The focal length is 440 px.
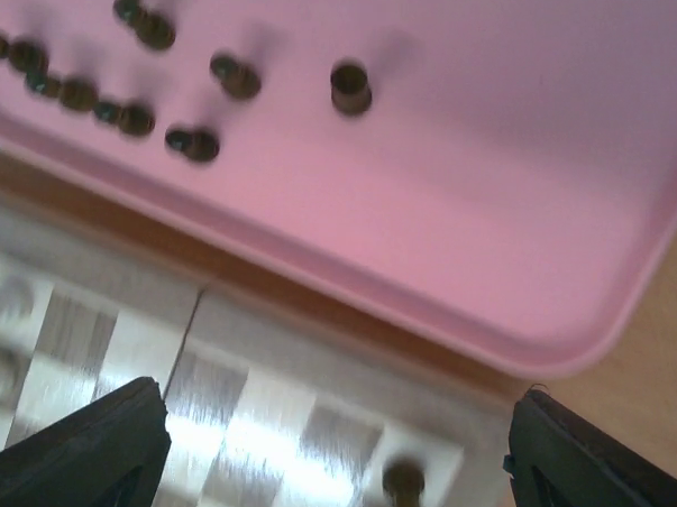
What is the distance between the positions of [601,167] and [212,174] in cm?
16.3

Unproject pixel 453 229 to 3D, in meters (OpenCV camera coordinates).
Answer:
(0.049, -0.010, 0.187)

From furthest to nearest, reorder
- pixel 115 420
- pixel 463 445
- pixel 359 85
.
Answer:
pixel 463 445 > pixel 359 85 > pixel 115 420

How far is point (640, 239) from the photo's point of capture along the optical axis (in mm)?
180

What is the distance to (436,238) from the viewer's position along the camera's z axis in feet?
0.617

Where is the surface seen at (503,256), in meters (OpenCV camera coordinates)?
(0.070, 0.001, 0.187)

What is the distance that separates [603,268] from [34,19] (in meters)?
0.266

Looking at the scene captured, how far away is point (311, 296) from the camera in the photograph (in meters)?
0.197

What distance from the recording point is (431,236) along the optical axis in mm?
188

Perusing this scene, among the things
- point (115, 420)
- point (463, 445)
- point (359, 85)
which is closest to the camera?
point (115, 420)

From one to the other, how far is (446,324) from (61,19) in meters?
0.211

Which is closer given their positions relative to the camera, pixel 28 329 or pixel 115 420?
pixel 115 420

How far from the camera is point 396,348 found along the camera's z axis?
7.77 inches

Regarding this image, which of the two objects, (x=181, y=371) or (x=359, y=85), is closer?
(x=359, y=85)

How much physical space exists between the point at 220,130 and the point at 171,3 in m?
0.056

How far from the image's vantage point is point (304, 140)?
7.35 inches

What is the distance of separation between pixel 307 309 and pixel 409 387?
5.6cm

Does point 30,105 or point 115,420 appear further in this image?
point 30,105

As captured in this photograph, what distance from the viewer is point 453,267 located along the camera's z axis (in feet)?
0.620

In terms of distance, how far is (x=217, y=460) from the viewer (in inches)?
7.19

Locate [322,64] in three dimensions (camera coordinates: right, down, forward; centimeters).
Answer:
(-0.7, -7.9, 18.2)

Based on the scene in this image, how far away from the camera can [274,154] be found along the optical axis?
0.188 m

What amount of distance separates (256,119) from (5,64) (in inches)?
4.53
